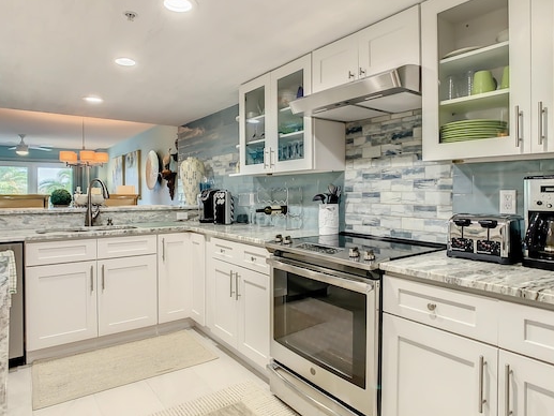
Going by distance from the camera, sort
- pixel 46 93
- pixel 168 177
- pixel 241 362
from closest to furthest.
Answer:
pixel 241 362 → pixel 46 93 → pixel 168 177

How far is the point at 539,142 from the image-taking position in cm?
145

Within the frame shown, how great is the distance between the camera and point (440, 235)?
2.11 meters

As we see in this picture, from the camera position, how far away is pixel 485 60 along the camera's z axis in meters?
1.69

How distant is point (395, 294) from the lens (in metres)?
1.62

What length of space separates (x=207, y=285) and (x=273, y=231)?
0.74 metres

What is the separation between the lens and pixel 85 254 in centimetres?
291

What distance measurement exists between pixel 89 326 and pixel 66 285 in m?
0.37

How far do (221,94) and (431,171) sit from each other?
2098 mm

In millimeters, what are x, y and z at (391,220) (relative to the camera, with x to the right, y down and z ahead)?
(718, 76, 2361)

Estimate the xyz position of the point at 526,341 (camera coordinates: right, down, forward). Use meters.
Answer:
(0.81, 0.43, 1.23)

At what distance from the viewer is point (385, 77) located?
5.72 feet

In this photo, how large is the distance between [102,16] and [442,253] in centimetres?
211

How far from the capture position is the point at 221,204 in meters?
3.64

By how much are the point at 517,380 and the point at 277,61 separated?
224 cm

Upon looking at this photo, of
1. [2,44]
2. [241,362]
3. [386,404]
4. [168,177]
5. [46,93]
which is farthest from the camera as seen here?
[168,177]

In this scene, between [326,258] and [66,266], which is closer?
[326,258]

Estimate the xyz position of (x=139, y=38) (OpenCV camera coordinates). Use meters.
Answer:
(-0.81, -1.00, 2.22)

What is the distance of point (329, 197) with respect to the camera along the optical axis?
8.58 feet

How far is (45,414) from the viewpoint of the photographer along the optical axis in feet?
7.01

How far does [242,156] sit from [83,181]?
26.4 feet

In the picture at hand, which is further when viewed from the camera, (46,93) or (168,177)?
(168,177)

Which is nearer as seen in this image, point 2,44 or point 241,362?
point 2,44
